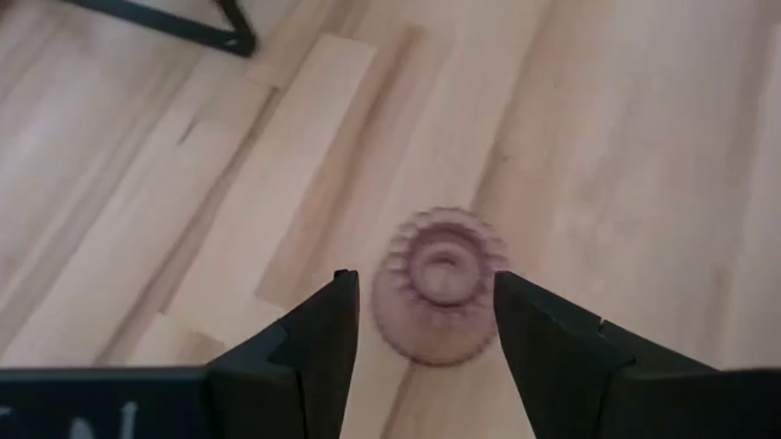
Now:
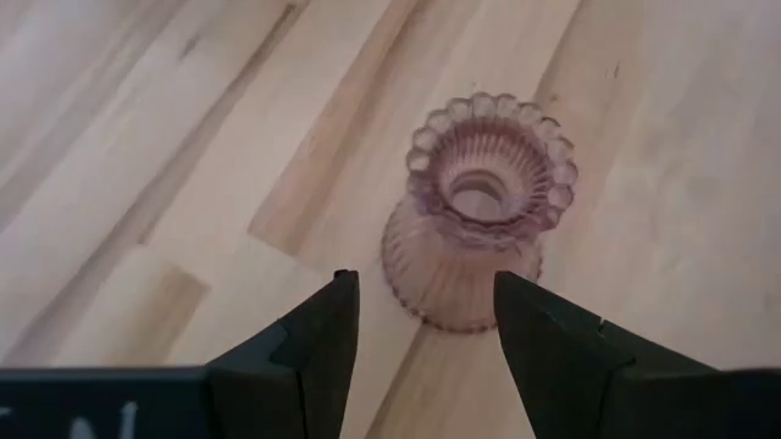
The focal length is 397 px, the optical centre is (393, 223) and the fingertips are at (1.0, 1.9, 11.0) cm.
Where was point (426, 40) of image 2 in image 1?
[394, 115]
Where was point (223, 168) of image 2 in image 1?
[229, 240]
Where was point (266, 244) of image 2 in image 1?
[272, 305]
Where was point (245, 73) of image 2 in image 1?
[241, 150]
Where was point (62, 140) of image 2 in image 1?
[85, 219]
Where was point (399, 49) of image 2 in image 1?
[373, 121]
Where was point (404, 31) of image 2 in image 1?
[375, 106]
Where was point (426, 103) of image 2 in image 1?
[398, 171]
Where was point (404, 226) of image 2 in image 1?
[389, 281]
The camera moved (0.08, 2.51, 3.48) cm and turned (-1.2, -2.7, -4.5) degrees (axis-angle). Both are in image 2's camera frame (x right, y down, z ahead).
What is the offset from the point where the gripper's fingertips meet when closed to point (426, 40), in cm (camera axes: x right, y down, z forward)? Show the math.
In image 1: (394, 115)
Lens distortion: small
Corrected for the turn = (394, 115) rotated by (1.2, 2.7, 4.5) degrees = (422, 107)
Shift in y = 107 − 40 = 67 px
Pixels from centre = 107 − 223 = -116 px
Depth = (focal length × move down − pixels from centre × move ahead) / shift = (397 × 2.51 − (-116) × 3.48) / 67 = (996.47 − (-403.68)) / 67 = 1400.15 / 67 = 20.9 cm
Right of the camera = (x − centre x) × depth / focal length = (426 − 393) × 20.9 / 397 = 1.7 cm
Down from the camera = (y − centre y) × depth / focal length = (40 − 223) × 20.9 / 397 = -9.6 cm
From the fingertips = (right, down, depth) − fingertips = (1.7, -9.6, 20.9) − (1.0, 1.9, 11.0) = (0.7, -11.5, 9.9) cm
If I closed now, would that point be between the fingertips? no
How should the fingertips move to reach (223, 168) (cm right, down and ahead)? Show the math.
In image 1: (229, 240)
Lens distortion: small
Corrected for the turn = (229, 240) rotated by (1.2, 2.7, 4.5) degrees = (250, 219)
Shift in y = 219 − 168 = 51 px
Pixels from centre = 219 − 223 = -4 px
Depth = (focal length × move down − pixels from centre × move ahead) / shift = (397 × 2.51 − (-4) × 3.48) / 51 = (996.47 − (-13.92)) / 51 = 1010.39 / 51 = 19.8 cm
Right of the camera = (x − centre x) × depth / focal length = (223 − 393) × 19.8 / 397 = -8.5 cm
Down from the camera = (y − centre y) × depth / focal length = (168 − 223) × 19.8 / 397 = -2.7 cm
From the fingertips = (right, down, depth) − fingertips = (-8.5, -2.7, 19.8) − (1.0, 1.9, 11.0) = (-9.5, -4.6, 8.8) cm
If I closed now, would that point be between the fingertips? no
